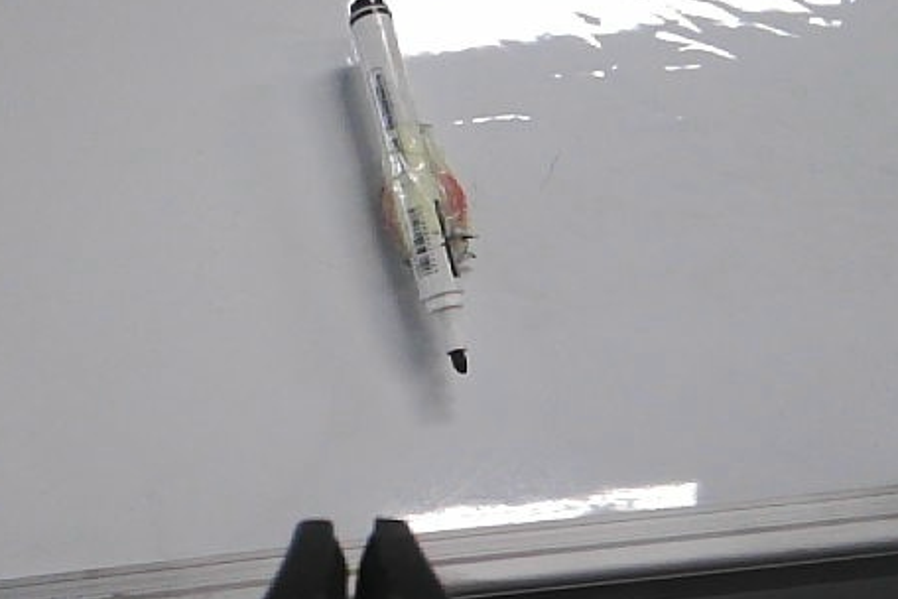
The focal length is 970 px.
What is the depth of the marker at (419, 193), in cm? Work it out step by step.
Physical span: about 11.0 cm
Edges: (348, 17), (464, 302)
Span in the image = sqrt((464 - 348)^2 + (302 - 17)^2) = 308 px
Distance = focal length * physical span / span in the image = 970 * 11.0 / 308 = 34.6 cm
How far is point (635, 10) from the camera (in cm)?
37.3
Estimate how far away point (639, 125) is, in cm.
36.1
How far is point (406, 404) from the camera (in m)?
0.328
